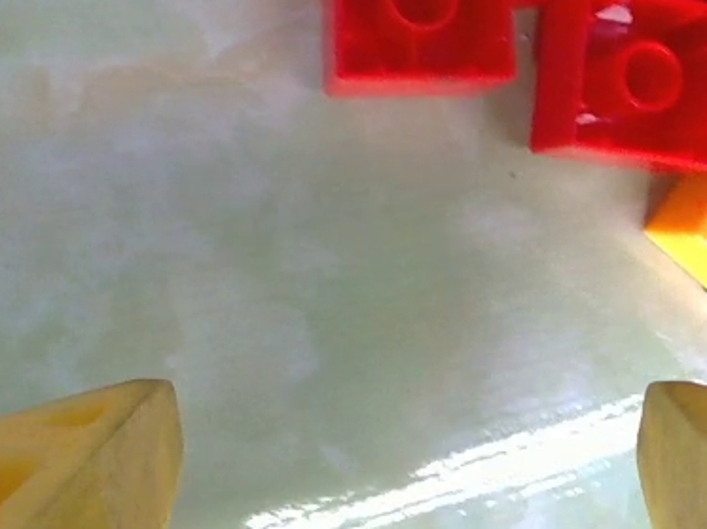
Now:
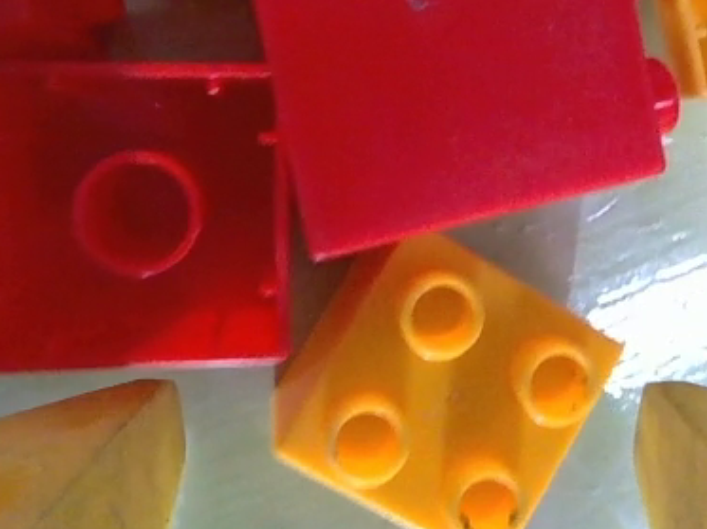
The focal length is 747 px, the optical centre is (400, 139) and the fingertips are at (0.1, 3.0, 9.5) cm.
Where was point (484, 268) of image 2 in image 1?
out of view
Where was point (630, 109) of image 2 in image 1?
out of view
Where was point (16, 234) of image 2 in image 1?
[593, 73]
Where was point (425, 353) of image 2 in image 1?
out of view
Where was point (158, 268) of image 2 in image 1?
[657, 107]
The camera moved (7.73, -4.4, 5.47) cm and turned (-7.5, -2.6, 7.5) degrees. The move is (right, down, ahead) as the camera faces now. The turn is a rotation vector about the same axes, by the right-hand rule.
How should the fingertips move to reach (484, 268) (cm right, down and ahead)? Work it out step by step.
Match in image 1: out of view, so can't triangulate
Estimated depth ≈ 8.6 cm
Right of the camera = (x − centre x) × depth ÷ focal length = (484 − 400) × 8.6 ÷ 747 = 1.0 cm
Down from the camera = (y − centre y) × depth ÷ focal length = (268 − 139) × 8.6 ÷ 747 = 1.5 cm
From the fingertips = (right, down, depth) − fingertips = (1.0, 1.5, 8.6) − (0.1, 3.0, 9.5) = (0.9, -1.5, -0.9) cm
Is that point where the fingertips would close? maybe
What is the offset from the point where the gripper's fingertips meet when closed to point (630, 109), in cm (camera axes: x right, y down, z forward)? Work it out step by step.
Match in image 1: out of view, so can't triangulate
Estimated depth ≈ 7.6 cm
Right of the camera = (x − centre x) × depth ÷ focal length = (630 − 400) × 7.6 ÷ 747 = 2.3 cm
Down from the camera = (y − centre y) × depth ÷ focal length = (109 − 139) × 7.6 ÷ 747 = -0.3 cm
From the fingertips = (right, down, depth) − fingertips = (2.3, -0.3, 7.6) − (0.1, 3.0, 9.5) = (2.2, -3.3, -1.9) cm
Is that point where the fingertips would close? no
